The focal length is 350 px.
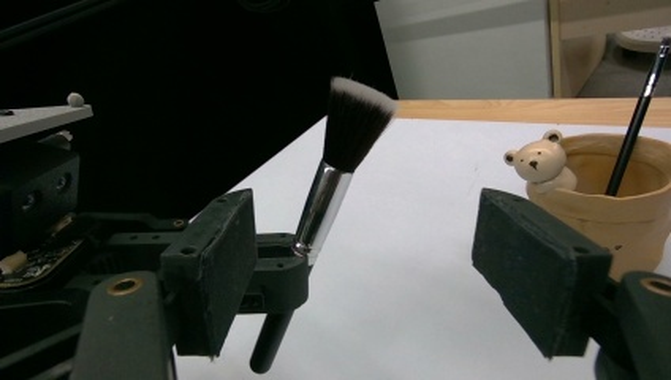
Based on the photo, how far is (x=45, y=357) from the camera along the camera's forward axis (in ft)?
0.200

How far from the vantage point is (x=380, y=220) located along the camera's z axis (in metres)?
0.367

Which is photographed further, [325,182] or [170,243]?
[170,243]

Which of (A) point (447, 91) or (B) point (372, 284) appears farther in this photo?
(A) point (447, 91)

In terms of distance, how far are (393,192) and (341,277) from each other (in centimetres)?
12.6

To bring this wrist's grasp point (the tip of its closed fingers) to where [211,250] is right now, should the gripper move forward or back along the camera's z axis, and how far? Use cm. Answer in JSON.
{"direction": "back", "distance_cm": 4.0}

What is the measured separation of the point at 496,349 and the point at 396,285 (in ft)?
0.297

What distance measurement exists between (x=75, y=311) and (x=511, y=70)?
1602mm

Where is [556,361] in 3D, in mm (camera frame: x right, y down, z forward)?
(132, 103, 203)

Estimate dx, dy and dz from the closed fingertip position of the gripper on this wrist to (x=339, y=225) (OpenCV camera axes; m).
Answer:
(-0.003, 0.034, 0.274)

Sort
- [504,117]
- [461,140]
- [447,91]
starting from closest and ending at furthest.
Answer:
[461,140] → [504,117] → [447,91]

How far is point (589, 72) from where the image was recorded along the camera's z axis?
1555 mm

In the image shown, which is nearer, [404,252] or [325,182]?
[325,182]

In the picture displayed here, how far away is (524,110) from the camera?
464mm

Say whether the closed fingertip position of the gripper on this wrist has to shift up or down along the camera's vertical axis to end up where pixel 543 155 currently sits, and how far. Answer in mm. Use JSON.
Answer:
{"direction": "up", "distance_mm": 26}

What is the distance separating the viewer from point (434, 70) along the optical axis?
1.586 m

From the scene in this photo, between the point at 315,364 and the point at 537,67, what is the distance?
4.841 ft

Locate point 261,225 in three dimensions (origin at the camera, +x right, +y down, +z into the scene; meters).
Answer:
(-0.094, 0.047, 0.447)

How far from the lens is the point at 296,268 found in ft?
0.456

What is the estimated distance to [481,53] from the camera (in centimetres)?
141.9

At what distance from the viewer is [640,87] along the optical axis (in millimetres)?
1372

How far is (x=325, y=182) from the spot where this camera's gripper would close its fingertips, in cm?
2.8

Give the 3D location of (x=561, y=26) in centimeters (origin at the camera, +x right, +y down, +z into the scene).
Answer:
(81.4, -58.8, 122.6)

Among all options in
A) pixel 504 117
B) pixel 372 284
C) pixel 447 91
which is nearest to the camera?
pixel 372 284

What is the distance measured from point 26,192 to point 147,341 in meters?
0.108

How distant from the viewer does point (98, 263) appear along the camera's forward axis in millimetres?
146
